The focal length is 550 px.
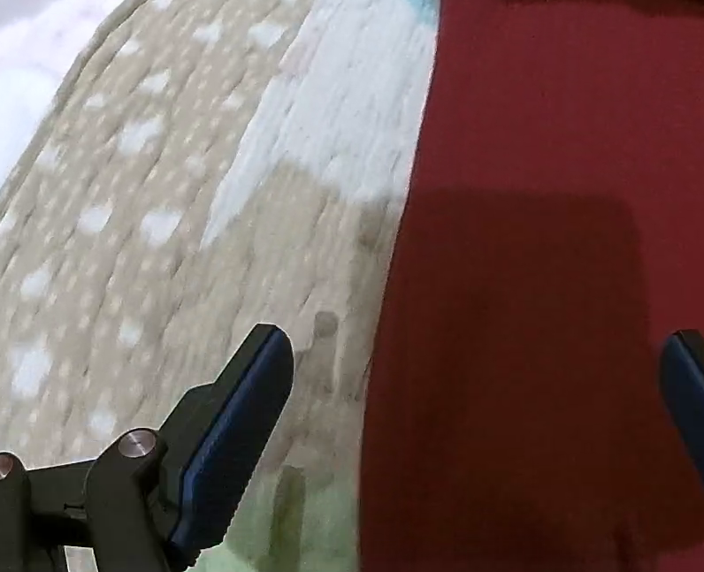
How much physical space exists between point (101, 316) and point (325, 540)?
9.1cm

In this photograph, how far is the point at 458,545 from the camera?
13.0 centimetres

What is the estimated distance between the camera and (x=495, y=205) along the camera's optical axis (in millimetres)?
166

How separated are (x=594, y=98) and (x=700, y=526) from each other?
0.158 m

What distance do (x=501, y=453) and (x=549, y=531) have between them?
1.03 inches

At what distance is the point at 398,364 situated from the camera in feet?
0.485

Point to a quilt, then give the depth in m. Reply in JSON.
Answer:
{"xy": [145, 118], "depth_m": 0.191}

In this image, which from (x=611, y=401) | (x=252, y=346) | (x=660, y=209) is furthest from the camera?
(x=660, y=209)

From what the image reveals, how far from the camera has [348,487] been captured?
144 mm

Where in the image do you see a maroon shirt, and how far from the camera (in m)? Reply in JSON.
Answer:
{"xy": [657, 169], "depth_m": 0.170}

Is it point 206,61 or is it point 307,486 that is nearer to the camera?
point 307,486

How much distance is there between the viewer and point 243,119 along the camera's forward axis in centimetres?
19.0

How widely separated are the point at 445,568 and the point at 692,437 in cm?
7.3

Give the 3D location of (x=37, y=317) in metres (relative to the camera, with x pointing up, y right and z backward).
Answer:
(-0.014, -0.102, -0.154)

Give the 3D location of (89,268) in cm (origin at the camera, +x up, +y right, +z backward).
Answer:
(0.3, -8.6, -16.3)

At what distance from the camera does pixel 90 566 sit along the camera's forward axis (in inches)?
5.19

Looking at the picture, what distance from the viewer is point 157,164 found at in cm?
18.2

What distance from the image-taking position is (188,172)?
18.1cm
